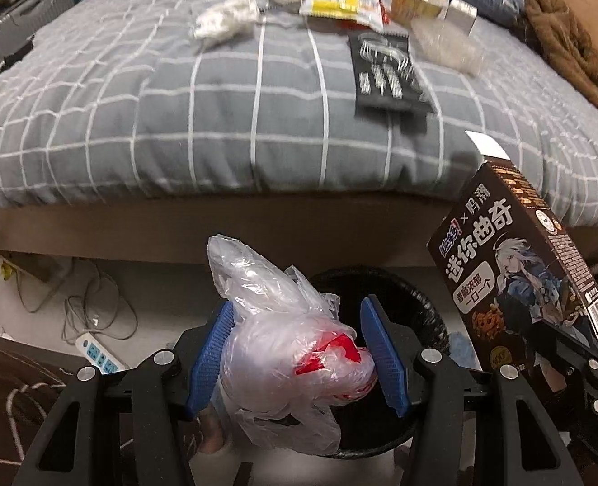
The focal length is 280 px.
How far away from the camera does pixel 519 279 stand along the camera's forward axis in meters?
0.124

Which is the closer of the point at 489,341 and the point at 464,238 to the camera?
the point at 489,341

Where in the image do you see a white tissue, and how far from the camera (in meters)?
(226, 17), 0.163 meters

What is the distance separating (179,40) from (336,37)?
0.153m

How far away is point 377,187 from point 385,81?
0.087 metres

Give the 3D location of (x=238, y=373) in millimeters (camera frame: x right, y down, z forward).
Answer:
(-21, 45, 87)

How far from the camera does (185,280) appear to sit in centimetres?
63.3

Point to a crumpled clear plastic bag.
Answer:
[289,348]

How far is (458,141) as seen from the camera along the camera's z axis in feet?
0.619

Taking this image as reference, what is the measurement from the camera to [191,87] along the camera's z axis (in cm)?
16.9

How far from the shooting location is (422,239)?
327 mm

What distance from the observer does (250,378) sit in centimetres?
8.5

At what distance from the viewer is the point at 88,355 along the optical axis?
1.620 ft

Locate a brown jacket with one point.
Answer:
(579, 49)

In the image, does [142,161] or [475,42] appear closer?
[142,161]

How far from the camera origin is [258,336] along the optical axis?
0.090 m

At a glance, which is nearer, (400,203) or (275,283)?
(275,283)

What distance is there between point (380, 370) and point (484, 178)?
0.142 metres

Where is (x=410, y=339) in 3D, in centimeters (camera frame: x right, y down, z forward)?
(3.7, 3.2, 8.4)

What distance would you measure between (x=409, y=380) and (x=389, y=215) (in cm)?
23.0

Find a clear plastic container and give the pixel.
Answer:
(448,44)

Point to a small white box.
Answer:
(461, 13)

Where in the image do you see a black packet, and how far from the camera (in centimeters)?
(384,77), 18.5 centimeters
